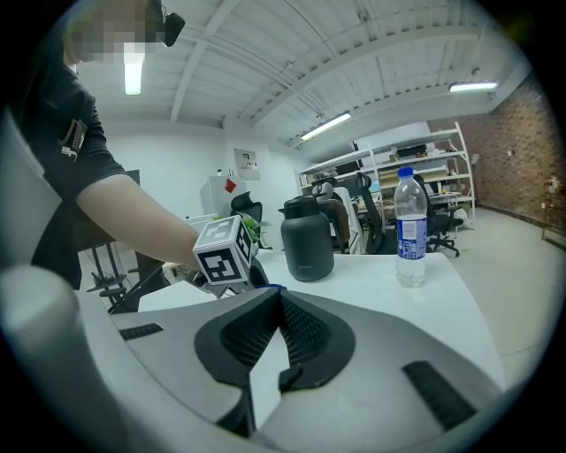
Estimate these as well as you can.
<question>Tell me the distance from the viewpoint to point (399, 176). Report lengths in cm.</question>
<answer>I'd estimate 20.1 cm.</answer>
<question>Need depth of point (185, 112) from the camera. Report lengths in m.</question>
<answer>Approximately 1.609 m.</answer>
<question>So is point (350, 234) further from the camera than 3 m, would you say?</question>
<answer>No</answer>
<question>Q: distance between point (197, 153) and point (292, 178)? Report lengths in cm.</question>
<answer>~226.7 cm</answer>
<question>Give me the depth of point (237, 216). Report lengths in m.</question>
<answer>That's 0.208 m.</answer>
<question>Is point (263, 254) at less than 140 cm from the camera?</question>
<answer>Yes</answer>
